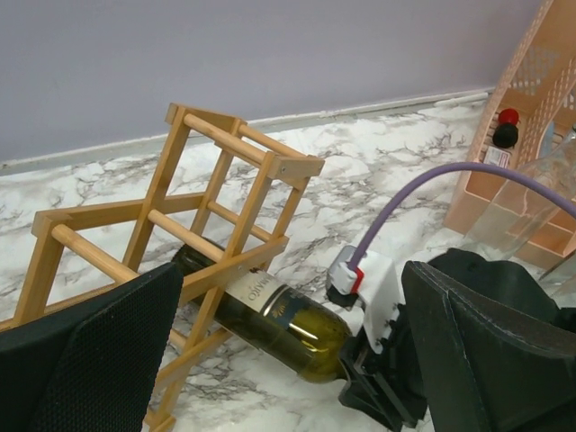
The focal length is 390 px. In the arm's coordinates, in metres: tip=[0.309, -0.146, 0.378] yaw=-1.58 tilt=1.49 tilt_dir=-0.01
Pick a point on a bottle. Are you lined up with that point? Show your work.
Bottle: at (276, 319)
Going straight down, the gripper lands at: (281, 421)
Error right in the picture ≈ -0.009 m
Error up in the picture ≈ 0.069 m
Picture right, in the arm's axes = (cos(yaw), sin(yaw)) = (cos(-1.58), sin(-1.58)) = (-0.009, -1.000)
Picture up, in the arm's axes = (-sin(yaw), cos(yaw)) = (1.000, -0.009)
Move = error right × picture right + error up × picture up = -0.009 × (-0.009, -1.000) + 0.069 × (1.000, -0.009) = (0.069, 0.008) m
Goal = tip + move = (0.309, -0.146) + (0.069, 0.008) = (0.378, -0.138) m
Length of the move = √(0.069² + 0.008²) = 0.069 m
Lined up (within 0.02 m)? 0.069 ≥ 0.02, so no
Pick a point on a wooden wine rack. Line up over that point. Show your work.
Wooden wine rack: at (283, 166)
Going straight down, the gripper lands at: (281, 421)
Error right in the picture ≈ -0.007 m
Error up in the picture ≈ 0.172 m
Picture right, in the arm's axes = (cos(yaw), sin(yaw)) = (cos(-1.58), sin(-1.58)) = (-0.009, -1.000)
Picture up, in the arm's axes = (-sin(yaw), cos(yaw)) = (1.000, -0.009)
Move = error right × picture right + error up × picture up = -0.007 × (-0.009, -1.000) + 0.172 × (1.000, -0.009) = (0.172, 0.005) m
Goal = tip + move = (0.309, -0.146) + (0.172, 0.005) = (0.481, -0.141) m
Length of the move = √(0.172² + 0.005²) = 0.172 m
Lined up already (within 0.02 m)? 0.172 ≥ 0.02, so no
